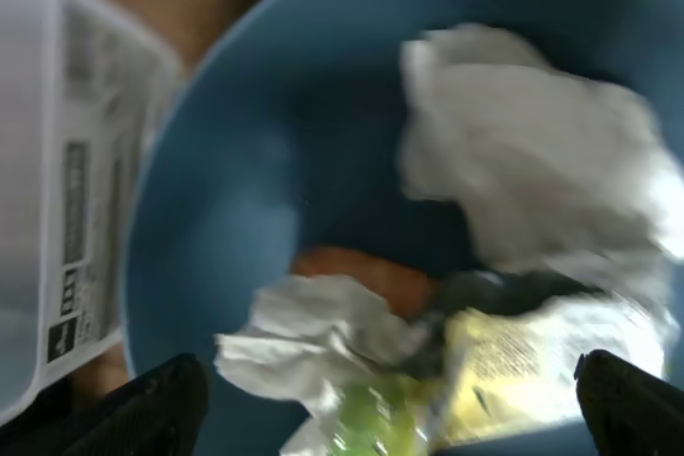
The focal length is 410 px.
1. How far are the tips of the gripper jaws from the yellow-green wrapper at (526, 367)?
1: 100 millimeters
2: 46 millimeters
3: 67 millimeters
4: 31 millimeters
2: 46 millimeters
